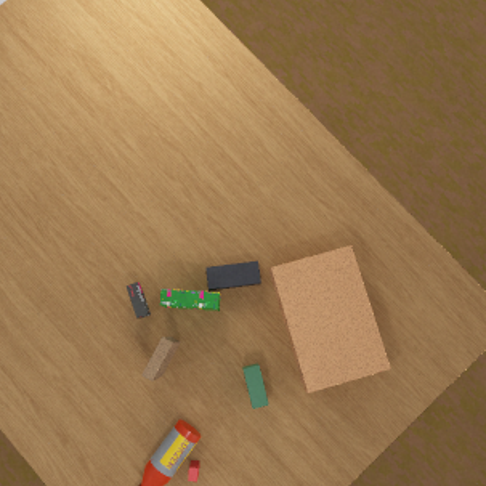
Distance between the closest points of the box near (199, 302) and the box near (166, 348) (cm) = 6.0
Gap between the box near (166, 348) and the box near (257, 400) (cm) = 13.7
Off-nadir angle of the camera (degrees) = 11
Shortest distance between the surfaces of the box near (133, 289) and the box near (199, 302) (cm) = 3.3
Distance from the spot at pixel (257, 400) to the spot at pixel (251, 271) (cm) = 25.6
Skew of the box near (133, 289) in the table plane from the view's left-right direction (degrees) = 70
